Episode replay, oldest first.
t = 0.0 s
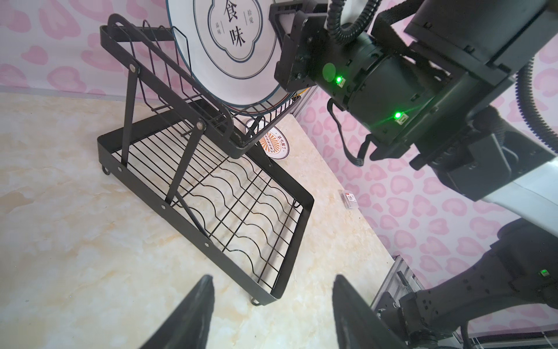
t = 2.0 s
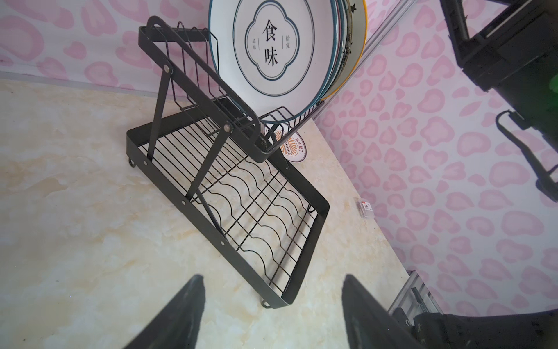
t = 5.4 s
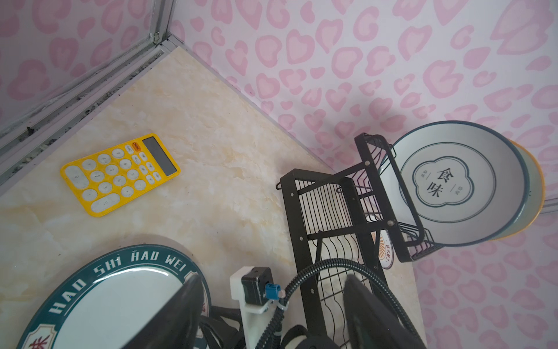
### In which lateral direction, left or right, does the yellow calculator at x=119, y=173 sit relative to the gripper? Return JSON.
{"estimate": "left"}

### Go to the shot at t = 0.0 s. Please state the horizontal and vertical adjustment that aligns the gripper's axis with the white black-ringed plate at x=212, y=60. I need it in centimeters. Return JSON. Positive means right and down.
{"right_cm": -8.9, "down_cm": -10.0}

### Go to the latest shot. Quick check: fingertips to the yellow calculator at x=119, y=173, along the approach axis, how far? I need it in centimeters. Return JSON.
{"estimate_cm": 21.8}

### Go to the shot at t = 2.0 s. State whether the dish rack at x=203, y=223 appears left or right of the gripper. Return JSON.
{"estimate": "left"}

